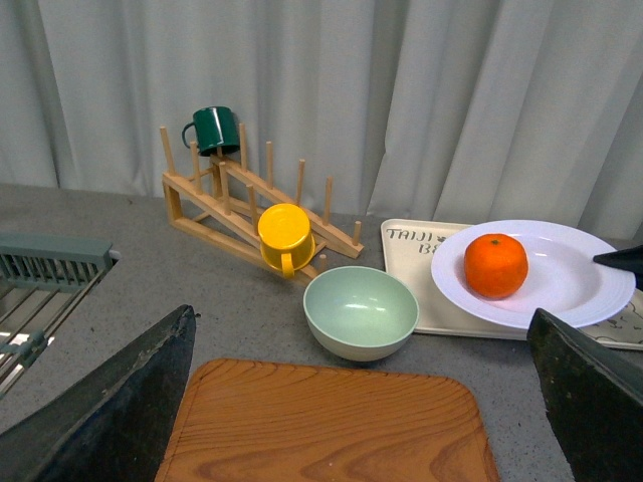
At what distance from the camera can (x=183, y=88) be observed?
68.0cm

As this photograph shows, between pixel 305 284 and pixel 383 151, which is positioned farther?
pixel 383 151

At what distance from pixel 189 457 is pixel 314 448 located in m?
0.11

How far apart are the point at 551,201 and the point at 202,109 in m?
0.63

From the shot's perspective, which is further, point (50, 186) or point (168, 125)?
point (50, 186)

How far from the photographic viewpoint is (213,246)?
25.91 inches

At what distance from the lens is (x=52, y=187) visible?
0.80 meters

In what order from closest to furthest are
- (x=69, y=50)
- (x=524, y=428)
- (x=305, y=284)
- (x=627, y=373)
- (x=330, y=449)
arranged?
(x=627, y=373)
(x=330, y=449)
(x=524, y=428)
(x=305, y=284)
(x=69, y=50)

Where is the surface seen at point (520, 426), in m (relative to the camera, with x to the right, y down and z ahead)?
(0.204, 0.183, 0.405)

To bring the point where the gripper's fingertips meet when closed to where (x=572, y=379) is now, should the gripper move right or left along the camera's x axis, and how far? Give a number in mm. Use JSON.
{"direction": "right", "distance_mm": 42}

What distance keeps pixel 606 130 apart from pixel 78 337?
83.0 centimetres

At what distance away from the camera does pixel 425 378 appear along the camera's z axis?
0.45 m

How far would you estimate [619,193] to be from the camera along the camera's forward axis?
719mm

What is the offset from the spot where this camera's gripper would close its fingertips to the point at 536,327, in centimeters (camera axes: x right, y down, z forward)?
(4.2, 0.1, -0.5)

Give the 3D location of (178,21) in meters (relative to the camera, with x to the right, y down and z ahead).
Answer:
(-0.224, -0.354, 0.625)

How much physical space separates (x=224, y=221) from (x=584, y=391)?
0.57 metres

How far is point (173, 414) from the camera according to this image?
89 mm

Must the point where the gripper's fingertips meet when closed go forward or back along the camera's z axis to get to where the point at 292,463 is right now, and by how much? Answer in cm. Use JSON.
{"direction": "forward", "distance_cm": 25.7}

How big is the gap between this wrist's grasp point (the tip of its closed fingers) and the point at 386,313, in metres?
0.42

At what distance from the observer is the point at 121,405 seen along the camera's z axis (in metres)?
0.07

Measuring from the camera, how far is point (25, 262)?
63.8cm

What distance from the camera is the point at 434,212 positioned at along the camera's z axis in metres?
0.76

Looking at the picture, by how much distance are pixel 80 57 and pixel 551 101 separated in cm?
75.7

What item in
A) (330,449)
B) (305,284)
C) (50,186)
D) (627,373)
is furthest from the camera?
(50,186)

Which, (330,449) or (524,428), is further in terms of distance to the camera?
(524,428)

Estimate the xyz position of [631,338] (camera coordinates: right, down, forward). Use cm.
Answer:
(41.2, 12.2, 52.7)

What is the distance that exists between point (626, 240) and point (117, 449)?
0.93 metres
